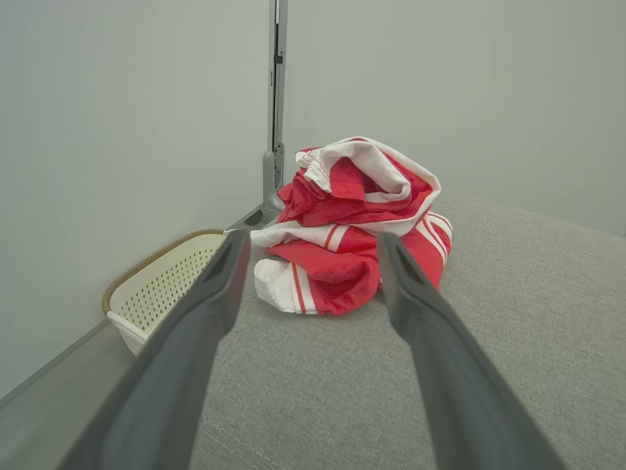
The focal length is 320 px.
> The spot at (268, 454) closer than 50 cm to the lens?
Yes
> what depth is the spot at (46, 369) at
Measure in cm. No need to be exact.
Estimated at 50 cm.
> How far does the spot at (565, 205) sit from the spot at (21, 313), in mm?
Looks like 1097 mm.
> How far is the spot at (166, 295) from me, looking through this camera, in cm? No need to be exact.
Roughly 66 cm.
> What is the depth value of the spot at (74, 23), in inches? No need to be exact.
Approximately 15 in.
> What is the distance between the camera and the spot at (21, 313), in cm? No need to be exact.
44 cm.
